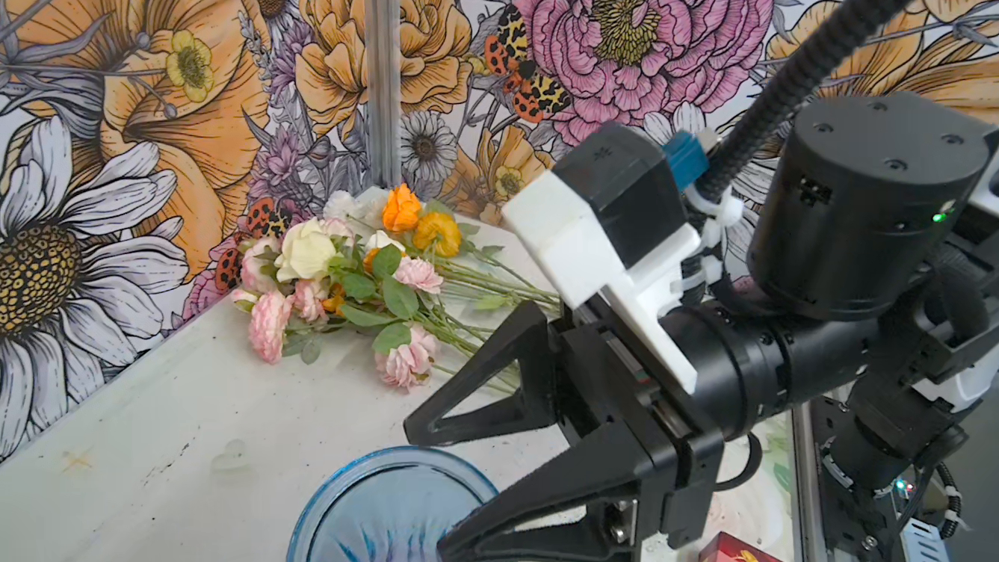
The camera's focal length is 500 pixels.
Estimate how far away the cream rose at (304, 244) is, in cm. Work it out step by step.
Real span ~ 6.3 cm
Edges: (304, 221), (306, 279)
Span in pixels = sqrt((306 - 304)**2 + (279 - 221)**2) = 58 px
Depth = focal length * real span / span in pixels = 500 * 6.3 / 58 = 54.3 cm
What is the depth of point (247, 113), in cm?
62.9
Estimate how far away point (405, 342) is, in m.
0.564
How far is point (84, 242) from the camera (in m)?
0.492
